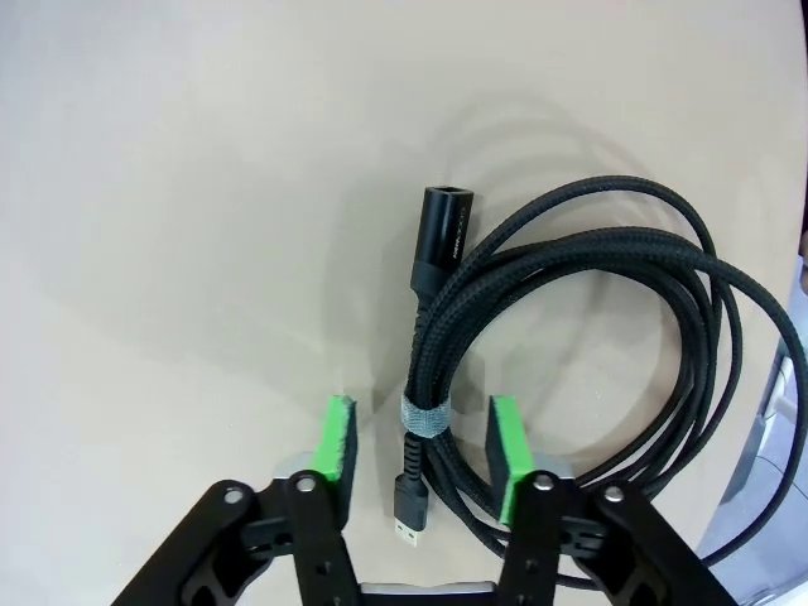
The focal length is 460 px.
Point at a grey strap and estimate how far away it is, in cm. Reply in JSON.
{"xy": [424, 423], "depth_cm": 13.9}
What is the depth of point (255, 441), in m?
0.160
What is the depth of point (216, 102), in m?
0.121
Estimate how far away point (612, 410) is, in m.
0.162
